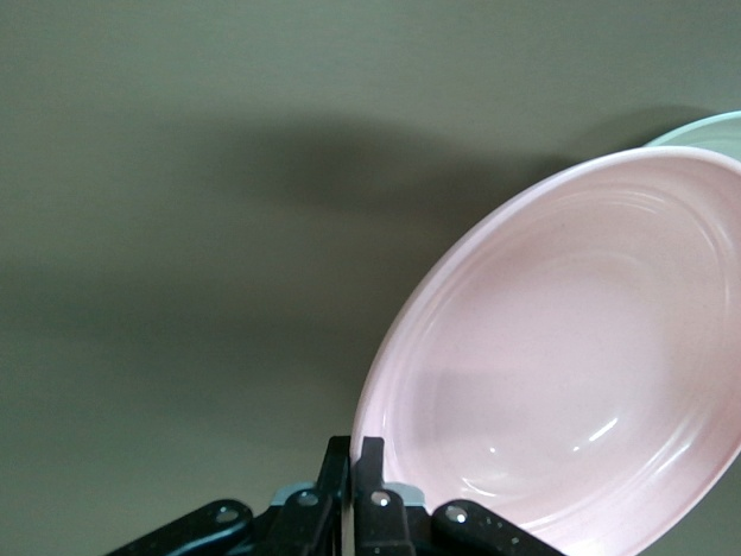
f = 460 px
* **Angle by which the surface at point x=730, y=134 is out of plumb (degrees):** 87
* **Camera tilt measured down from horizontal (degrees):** 66
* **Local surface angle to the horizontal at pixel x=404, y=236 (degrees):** 0
